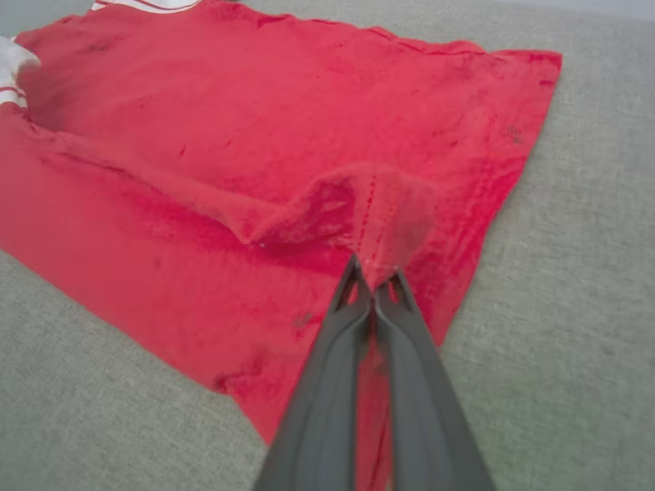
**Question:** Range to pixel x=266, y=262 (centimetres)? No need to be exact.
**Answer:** about 16cm

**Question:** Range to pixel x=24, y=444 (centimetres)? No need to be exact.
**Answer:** about 16cm

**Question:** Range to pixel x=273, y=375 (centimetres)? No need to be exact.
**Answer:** about 13cm

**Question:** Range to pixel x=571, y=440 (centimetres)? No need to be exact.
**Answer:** about 10cm

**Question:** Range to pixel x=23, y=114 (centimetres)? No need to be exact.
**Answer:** about 23cm

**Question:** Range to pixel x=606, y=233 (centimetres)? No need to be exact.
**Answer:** about 13cm

